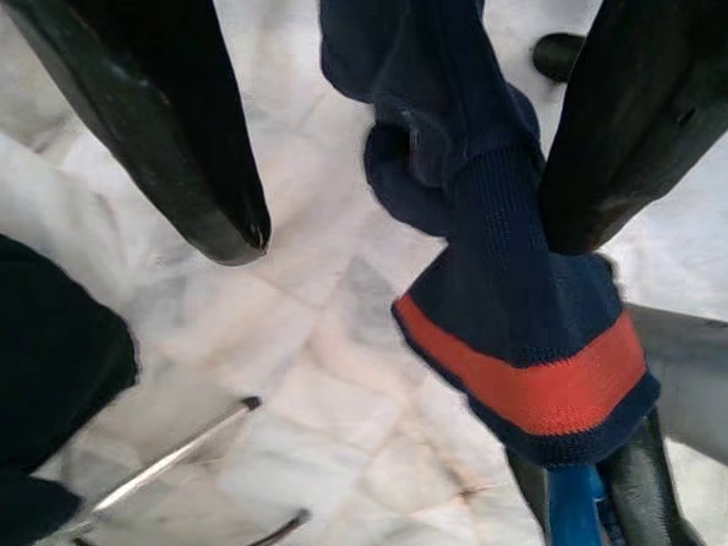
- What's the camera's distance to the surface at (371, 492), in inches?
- Close to 41.9 in.
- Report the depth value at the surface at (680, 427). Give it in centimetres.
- I'd say 27.9 cm.
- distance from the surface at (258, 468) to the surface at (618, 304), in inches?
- 41.8 in or so.
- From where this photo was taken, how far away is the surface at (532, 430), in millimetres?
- 115 mm or so.
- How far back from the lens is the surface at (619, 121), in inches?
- It's 2.7 in away.
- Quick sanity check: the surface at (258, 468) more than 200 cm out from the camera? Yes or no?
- No
